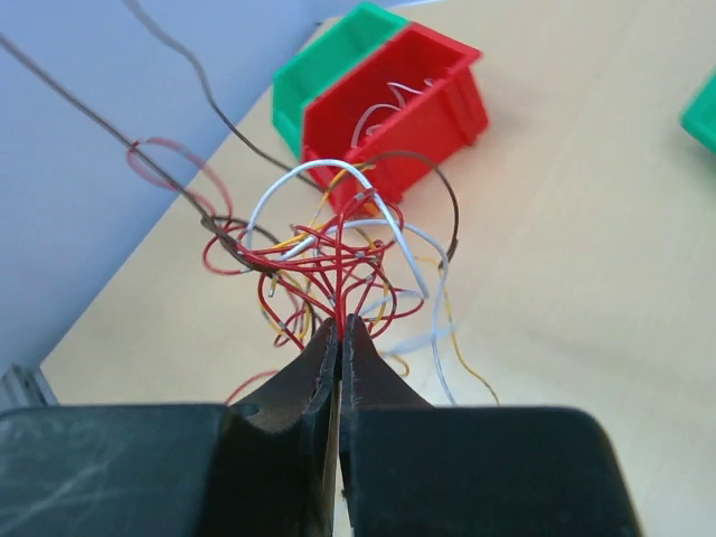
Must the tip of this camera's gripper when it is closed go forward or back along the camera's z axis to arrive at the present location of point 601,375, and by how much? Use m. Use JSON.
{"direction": "forward", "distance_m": 0.114}

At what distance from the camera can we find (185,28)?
0.655 metres

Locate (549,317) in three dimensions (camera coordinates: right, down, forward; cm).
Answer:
(12.8, 3.1, 29.8)

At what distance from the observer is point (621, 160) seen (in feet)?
1.108

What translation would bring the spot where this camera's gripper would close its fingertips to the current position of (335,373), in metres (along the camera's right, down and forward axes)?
(0.000, 0.003, -0.052)

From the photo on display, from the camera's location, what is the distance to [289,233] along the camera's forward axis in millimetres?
481

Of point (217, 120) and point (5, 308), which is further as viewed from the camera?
point (217, 120)

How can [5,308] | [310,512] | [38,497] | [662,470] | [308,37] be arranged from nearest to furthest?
[38,497], [310,512], [662,470], [5,308], [308,37]

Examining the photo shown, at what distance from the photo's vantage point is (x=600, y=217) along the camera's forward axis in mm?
320

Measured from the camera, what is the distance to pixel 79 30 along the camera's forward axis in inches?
22.34

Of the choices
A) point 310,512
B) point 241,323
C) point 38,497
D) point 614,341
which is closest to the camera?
point 38,497

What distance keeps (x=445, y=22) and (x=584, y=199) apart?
36.7cm

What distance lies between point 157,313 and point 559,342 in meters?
0.434

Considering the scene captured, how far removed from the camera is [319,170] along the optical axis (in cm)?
45.1

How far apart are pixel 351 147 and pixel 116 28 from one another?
39.1 centimetres

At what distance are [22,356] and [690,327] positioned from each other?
77.0cm

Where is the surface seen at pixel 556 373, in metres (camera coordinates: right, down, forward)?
(0.123, 0.064, 0.276)

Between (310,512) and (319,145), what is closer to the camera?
(310,512)

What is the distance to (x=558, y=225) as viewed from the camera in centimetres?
33.2

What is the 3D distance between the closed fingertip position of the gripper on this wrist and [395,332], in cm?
20.4

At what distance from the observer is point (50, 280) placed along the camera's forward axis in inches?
24.33

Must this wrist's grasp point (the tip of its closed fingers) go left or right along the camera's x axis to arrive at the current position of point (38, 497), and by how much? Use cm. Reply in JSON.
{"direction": "left", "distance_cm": 1.7}

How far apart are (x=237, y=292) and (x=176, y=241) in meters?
0.178

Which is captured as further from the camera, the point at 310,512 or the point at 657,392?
the point at 657,392

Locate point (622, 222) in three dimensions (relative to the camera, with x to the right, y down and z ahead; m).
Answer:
(0.186, -0.035, 0.310)

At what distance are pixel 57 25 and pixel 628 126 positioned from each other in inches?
25.91

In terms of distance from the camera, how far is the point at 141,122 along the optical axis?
64.7 cm
